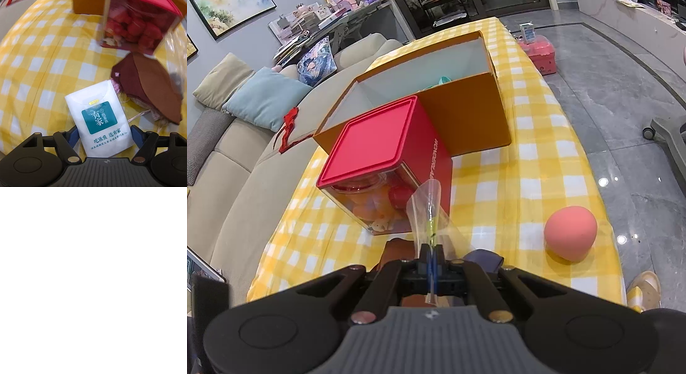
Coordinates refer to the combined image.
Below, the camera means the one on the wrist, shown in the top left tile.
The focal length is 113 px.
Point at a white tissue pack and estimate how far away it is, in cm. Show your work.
Position in the image: (100, 118)
Edges: (87, 87), (113, 155)
Apparent span = √((113 - 87)² + (155 - 87)²) = 73 px
Actual span ≈ 9.0 cm
Distance = focal length · actual span / apparent span = 113 · 9.0 / 73 = 13.9 cm
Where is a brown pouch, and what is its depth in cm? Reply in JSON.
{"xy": [148, 84], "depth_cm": 14.8}
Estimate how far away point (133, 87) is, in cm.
15.1
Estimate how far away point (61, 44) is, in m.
0.19
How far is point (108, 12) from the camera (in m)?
0.13
